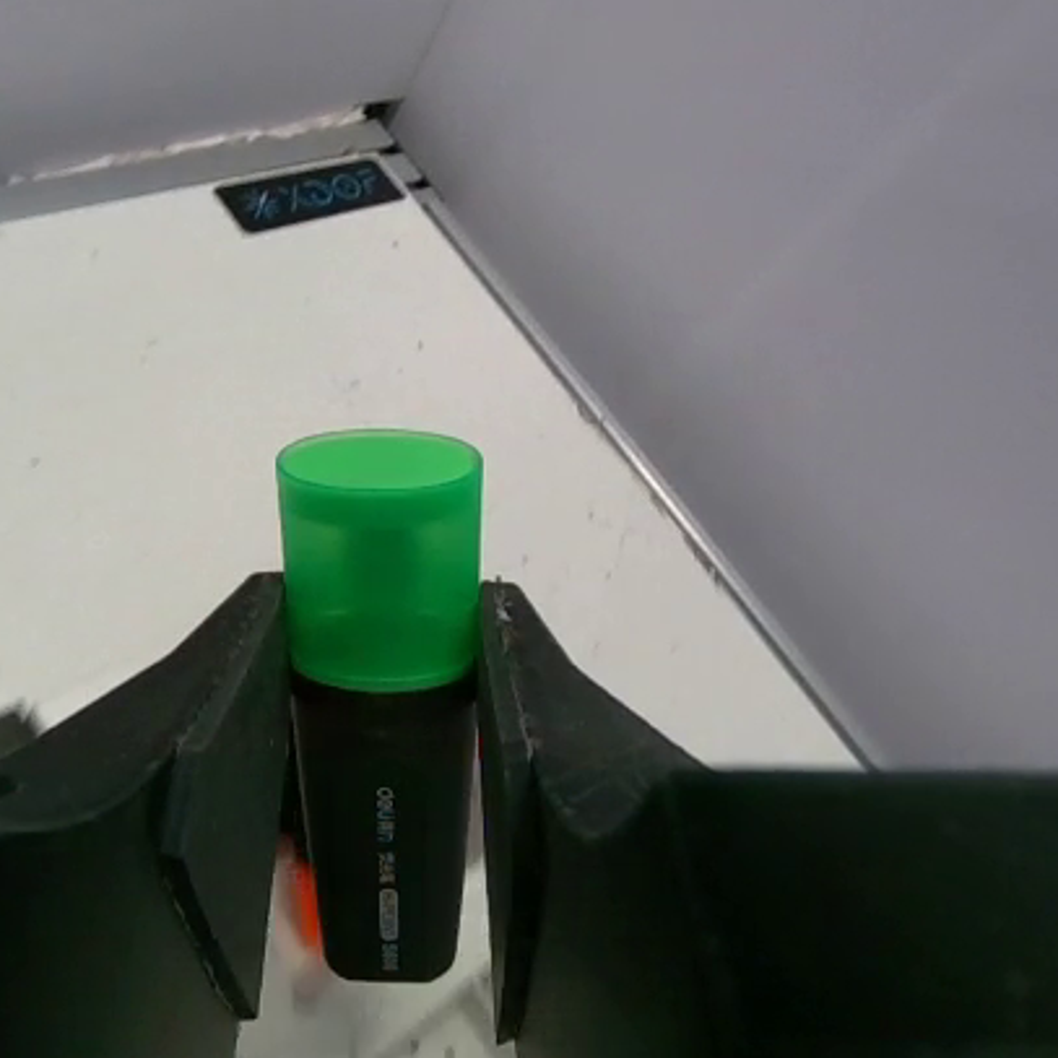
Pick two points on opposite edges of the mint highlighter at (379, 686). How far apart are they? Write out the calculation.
Actual span: about 8.0 cm
Edges: (379, 432), (379, 978)
Span in pixels = 978 - 432 = 546 px
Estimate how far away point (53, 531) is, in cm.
38.4
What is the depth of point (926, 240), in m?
0.443
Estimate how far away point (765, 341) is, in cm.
51.3
